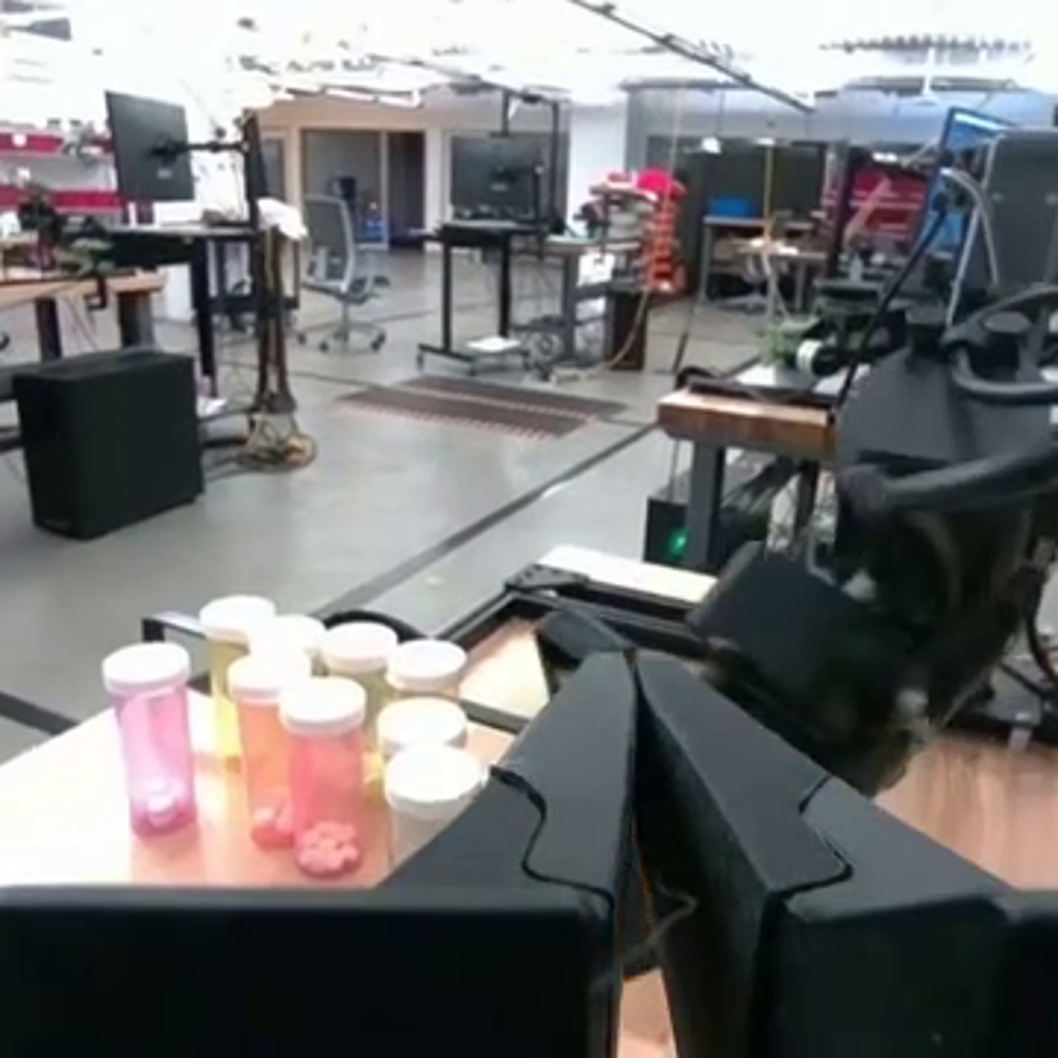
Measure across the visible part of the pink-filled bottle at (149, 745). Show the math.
Physical size ≈ 6.6 cm
Opposite edges: (145, 644), (153, 832)
Size in pixels = sqrt((153 - 145)^2 + (832 - 644)^2) = 188 px
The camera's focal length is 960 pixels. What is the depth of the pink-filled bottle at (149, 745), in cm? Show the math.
Distance = focal length * physical size / size in pixels = 960 * 6.6 / 188 = 33.7 cm
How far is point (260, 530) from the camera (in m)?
3.382
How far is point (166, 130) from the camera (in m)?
3.756
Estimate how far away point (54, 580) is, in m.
2.929
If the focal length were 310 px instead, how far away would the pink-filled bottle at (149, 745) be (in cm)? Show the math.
Distance = focal length * physical size / size in pixels = 310 * 6.6 / 188 = 10.9 cm
